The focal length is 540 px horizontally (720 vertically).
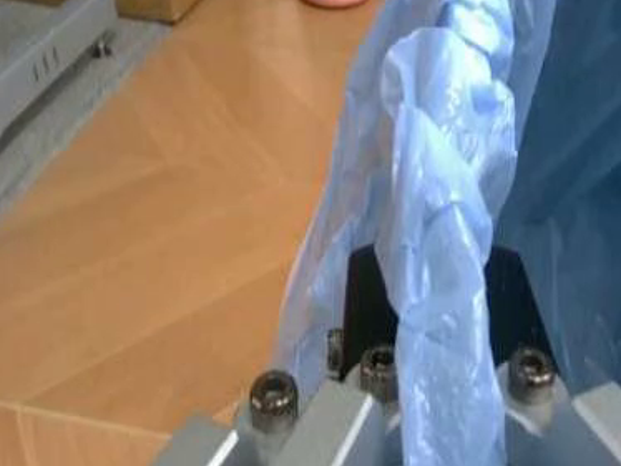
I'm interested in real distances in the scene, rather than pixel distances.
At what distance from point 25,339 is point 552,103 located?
0.694 metres

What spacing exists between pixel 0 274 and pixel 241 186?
0.344 metres

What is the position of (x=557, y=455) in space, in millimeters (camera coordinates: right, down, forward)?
(38, 26, 79)

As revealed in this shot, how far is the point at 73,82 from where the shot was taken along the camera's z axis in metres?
1.151

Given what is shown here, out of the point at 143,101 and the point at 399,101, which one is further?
the point at 143,101

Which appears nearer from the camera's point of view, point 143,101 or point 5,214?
point 5,214

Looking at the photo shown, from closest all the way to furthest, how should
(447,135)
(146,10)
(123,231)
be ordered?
(447,135) < (123,231) < (146,10)

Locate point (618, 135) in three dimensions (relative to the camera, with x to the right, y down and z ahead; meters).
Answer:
(0.121, -0.029, 0.197)

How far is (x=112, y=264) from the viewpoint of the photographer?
0.797 m

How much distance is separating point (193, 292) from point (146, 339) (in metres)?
0.078

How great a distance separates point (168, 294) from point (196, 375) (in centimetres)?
12.5

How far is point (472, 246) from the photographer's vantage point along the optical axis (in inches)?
3.52

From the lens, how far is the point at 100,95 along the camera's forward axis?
1.115 metres

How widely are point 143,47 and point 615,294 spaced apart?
119.6cm

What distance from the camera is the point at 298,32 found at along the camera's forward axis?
4.285ft

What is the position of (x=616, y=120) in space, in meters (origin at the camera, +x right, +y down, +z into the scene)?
(0.119, -0.033, 0.194)

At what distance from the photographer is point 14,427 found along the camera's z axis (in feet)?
2.076

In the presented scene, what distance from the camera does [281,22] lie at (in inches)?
52.57

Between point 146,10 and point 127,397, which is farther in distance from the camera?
point 146,10

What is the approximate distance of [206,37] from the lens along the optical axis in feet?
4.237

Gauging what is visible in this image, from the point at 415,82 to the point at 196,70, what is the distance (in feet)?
3.716

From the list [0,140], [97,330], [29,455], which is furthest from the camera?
[0,140]

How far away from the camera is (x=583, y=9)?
178mm
